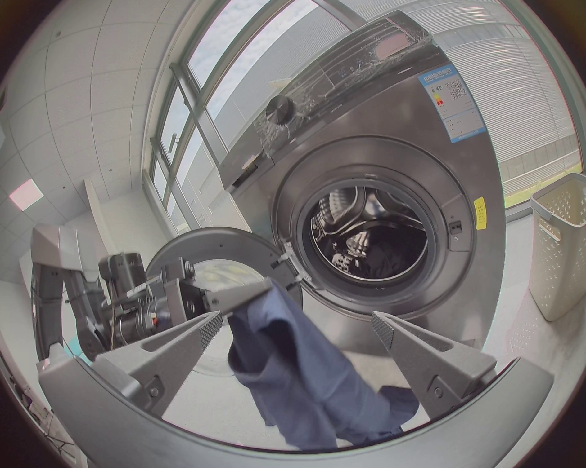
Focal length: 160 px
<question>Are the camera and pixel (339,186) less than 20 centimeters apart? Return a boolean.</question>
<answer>False</answer>
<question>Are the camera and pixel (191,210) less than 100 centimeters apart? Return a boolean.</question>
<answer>False</answer>
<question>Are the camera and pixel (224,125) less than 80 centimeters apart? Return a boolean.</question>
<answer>False</answer>
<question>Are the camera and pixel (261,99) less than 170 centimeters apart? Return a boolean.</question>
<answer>True</answer>
